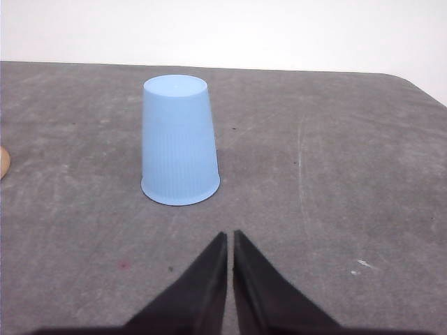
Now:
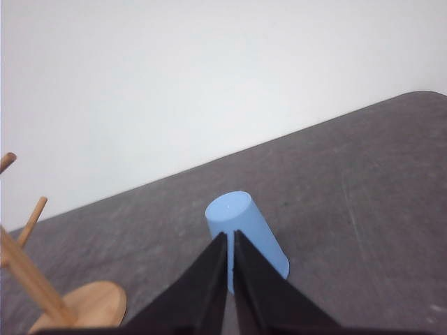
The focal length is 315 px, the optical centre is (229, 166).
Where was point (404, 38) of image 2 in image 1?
[407, 14]
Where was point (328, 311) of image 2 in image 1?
[248, 236]
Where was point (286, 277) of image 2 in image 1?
[211, 193]
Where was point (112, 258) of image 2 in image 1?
[7, 120]
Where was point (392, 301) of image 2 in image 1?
[319, 244]
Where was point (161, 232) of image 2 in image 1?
[80, 113]
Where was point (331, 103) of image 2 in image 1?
[311, 54]
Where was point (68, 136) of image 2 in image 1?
out of view
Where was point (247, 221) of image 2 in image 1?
[193, 110]
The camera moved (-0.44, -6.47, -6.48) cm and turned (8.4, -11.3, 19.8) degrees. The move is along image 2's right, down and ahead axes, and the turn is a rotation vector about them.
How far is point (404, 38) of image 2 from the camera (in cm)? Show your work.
In image 1: (407, 14)
Lens distortion: small
Without the rotation = (407, 14) rotated by (-8.4, 11.3, -19.8) degrees = (420, -10)
Disparity in y = -10 − 38 = -48 px
Pixels from centre = -10 − 166 = -176 px
Depth = (focal length × move down − pixels from centre × move ahead) / disparity = (315 × (-6.47) − (-176) × (-6.48)) / (-48) = (-2038.05 − 1140.48) / (-48) = -3178.53 / (-48) = 66.2 cm
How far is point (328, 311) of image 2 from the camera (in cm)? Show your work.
In image 1: (248, 236)
Lens distortion: small
Without the rotation = (248, 236) rotated by (-8.4, 11.3, -19.8) degrees = (346, 267)
Disparity in y = 267 − 311 = -44 px
Pixels from centre = 267 − 166 = 101 px
Depth = (focal length × move down − pixels from centre × move ahead) / disparity = (315 × (-6.47) − 101 × (-6.48)) / (-44) = (-2038.05 − (-654.48)) / (-44) = -1383.57 / (-44) = 31.4 cm
